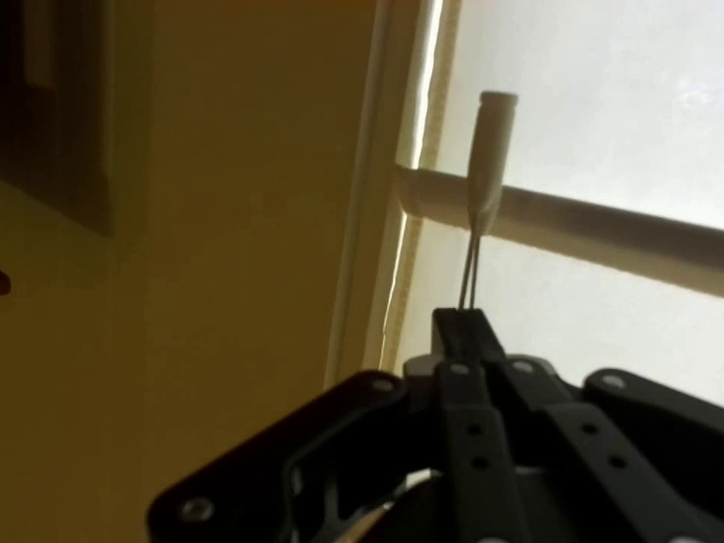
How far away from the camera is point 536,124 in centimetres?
19.2

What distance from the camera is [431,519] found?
85 millimetres

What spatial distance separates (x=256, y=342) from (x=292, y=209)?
76 millimetres

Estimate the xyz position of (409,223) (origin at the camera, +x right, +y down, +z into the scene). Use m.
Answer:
(0.019, -0.019, 0.223)

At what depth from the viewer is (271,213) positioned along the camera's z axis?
263 mm

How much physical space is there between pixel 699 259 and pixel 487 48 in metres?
0.101

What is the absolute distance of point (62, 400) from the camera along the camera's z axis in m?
0.474

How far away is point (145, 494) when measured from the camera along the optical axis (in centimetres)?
39.9

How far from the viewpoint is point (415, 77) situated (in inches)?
8.12

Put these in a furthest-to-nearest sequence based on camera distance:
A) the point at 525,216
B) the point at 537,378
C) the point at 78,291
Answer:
the point at 78,291, the point at 525,216, the point at 537,378

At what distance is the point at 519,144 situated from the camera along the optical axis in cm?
19.6

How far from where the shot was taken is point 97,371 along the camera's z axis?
42.1 cm

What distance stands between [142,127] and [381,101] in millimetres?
181

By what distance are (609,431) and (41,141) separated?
0.457m

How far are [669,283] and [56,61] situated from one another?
40.9 centimetres

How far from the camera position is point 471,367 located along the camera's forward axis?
0.420 ft

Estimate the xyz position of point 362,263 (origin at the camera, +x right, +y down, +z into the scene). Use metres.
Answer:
(0.000, -0.003, 0.233)

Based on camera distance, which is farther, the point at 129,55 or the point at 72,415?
the point at 72,415

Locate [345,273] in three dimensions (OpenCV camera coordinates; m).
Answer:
(-0.007, 0.001, 0.237)

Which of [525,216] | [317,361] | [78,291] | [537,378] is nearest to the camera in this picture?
[537,378]

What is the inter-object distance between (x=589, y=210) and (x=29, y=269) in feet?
1.540

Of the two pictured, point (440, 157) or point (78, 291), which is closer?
point (440, 157)

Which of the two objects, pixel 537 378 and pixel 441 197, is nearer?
pixel 537 378
